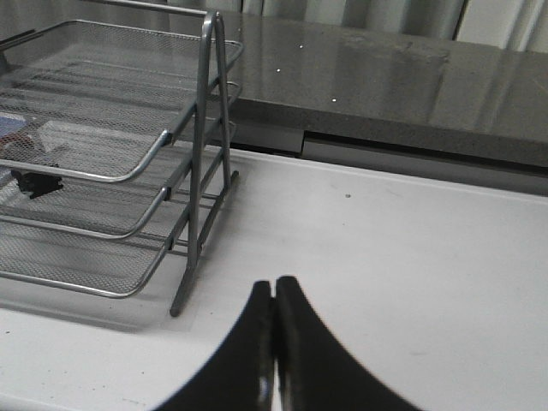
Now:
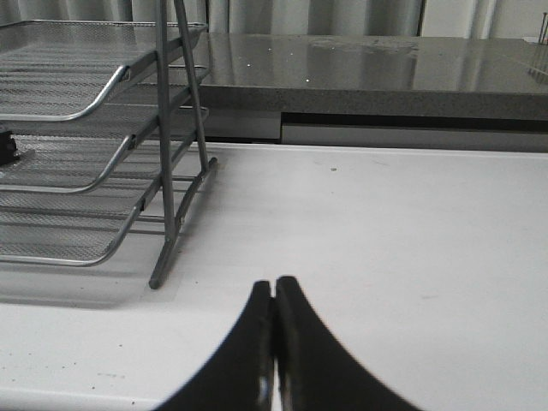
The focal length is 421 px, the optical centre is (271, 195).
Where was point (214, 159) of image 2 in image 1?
[236, 173]
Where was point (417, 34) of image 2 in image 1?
[454, 34]
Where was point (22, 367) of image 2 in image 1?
[59, 385]
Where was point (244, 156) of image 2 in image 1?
[264, 170]
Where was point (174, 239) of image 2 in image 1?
[194, 265]
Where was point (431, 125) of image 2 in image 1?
[448, 158]
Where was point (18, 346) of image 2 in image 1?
[55, 363]
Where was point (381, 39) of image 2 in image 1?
[415, 42]
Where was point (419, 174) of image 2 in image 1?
[429, 210]
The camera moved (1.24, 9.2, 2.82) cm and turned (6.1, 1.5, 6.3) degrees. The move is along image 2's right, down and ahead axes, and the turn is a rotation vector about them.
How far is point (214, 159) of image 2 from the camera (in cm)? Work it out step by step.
Match in image 1: (236, 173)
Lens distortion: small
Corrected for the turn = (236, 173) rotated by (-6.1, -1.5, -6.3) degrees = (225, 222)
Parallax in y = 222 - 159 = 63 px
Pixels from centre = 222 - 195 = 27 px
Depth = (focal length * move down - pixels from centre * move ahead) / parallax = (421 * 9.2 - 27 * 2.82) / 63 = (3873.2 - 76.14) / 63 = 3797.06 / 63 = 60.3 cm
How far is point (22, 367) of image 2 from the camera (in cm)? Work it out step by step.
Match in image 1: (59, 385)
Lens distortion: small
Corrected for the turn = (59, 385) rotated by (-6.1, -1.5, -6.3) degrees = (58, 470)
Parallax in y = 470 - 367 = 103 px
Pixels from centre = 470 - 195 = 275 px
Depth = (focal length * move down - pixels from centre * move ahead) / parallax = (421 * 9.2 - 275 * 2.82) / 103 = (3873.2 - 775.5) / 103 = 3097.7 / 103 = 30.1 cm
